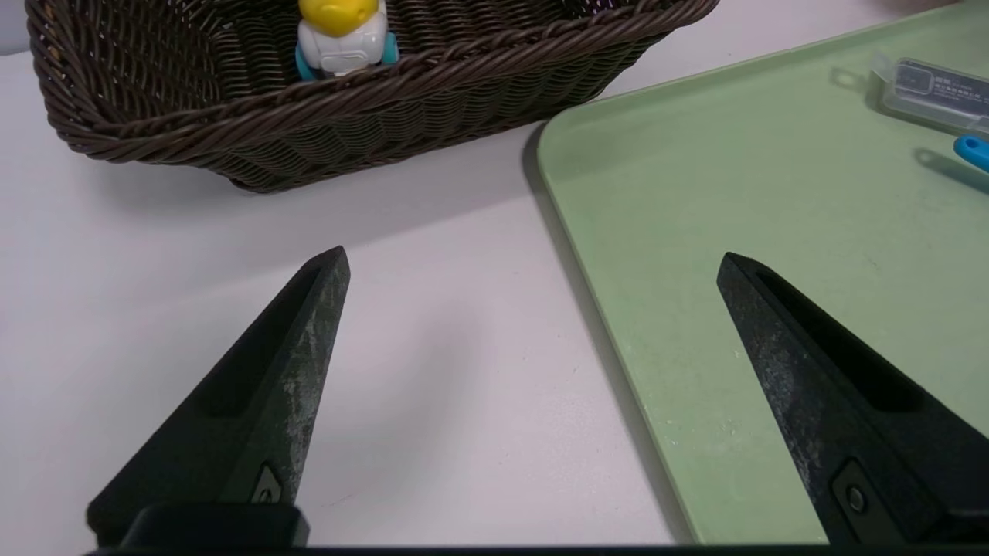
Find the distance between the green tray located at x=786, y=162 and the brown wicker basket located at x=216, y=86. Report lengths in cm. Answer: They're about 35cm apart.
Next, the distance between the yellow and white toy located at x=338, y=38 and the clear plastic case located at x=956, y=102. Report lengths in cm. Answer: They're about 36cm apart.
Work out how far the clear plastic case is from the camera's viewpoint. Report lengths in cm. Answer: Somewhere near 29cm.
